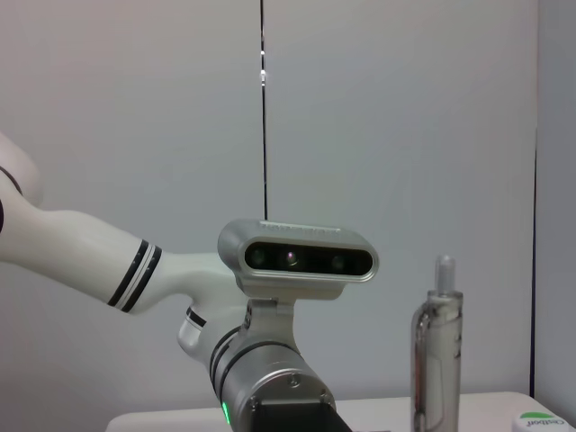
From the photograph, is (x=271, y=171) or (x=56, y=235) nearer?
(x=56, y=235)

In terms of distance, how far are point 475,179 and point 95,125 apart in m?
0.541

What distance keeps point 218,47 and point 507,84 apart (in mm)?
418

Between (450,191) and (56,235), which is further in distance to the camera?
(450,191)

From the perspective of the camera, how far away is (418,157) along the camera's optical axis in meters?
0.792

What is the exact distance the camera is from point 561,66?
710mm

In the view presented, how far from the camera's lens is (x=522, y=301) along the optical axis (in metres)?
0.821

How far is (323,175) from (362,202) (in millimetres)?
69

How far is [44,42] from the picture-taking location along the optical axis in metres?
0.724

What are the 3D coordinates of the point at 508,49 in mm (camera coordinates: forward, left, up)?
(796, -309, 242)

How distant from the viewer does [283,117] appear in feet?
2.517

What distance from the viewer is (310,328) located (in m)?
0.795

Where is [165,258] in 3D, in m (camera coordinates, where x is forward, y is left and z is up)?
(0.463, 0.110, -0.035)

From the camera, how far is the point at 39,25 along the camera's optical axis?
721 mm

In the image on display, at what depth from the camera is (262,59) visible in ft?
2.485

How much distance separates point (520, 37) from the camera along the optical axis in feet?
2.612

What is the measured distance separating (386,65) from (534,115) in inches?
9.08

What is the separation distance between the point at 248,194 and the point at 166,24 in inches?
9.98

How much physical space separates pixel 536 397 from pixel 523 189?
29.9 centimetres

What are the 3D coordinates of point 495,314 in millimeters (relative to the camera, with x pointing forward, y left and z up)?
(821, -301, -145)

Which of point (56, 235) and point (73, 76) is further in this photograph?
point (73, 76)
